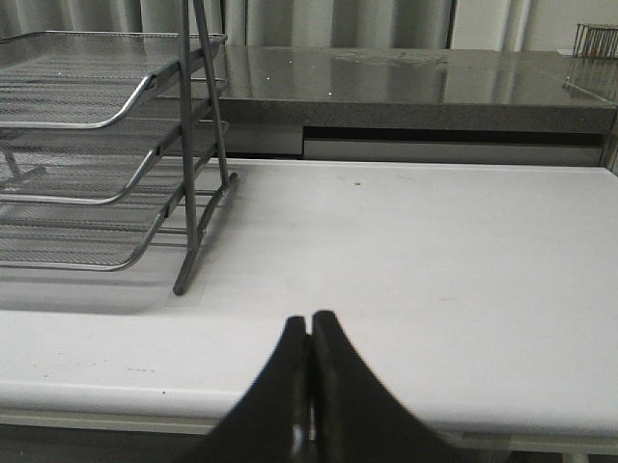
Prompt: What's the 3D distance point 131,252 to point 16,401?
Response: ~135 mm

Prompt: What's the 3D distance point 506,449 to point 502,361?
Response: ~62 mm

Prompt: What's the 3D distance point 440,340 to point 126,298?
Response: ~276 mm

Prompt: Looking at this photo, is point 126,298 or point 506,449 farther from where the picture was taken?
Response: point 126,298

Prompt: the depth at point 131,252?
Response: ~408 mm

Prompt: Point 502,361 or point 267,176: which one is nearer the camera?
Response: point 502,361

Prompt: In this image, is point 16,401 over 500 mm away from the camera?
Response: no

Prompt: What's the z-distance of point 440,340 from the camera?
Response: ~386 mm

